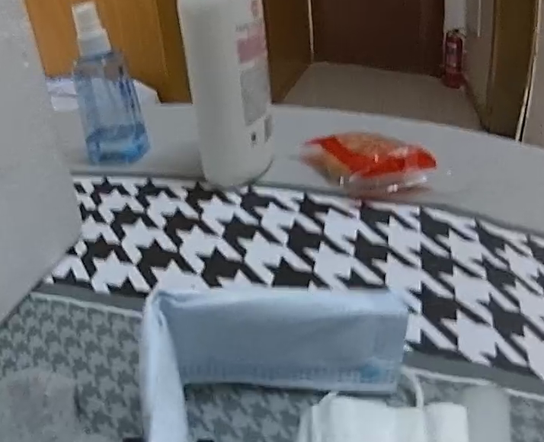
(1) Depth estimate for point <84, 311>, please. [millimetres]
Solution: approx. 206 millimetres
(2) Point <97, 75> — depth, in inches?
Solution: approx. 12.3 inches
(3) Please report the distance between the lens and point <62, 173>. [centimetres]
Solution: approx. 23.4 centimetres
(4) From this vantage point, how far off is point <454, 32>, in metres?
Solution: approx. 3.169 metres
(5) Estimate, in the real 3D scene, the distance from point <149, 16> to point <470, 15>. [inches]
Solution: approx. 102.1 inches
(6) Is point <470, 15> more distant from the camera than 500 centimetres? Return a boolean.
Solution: false
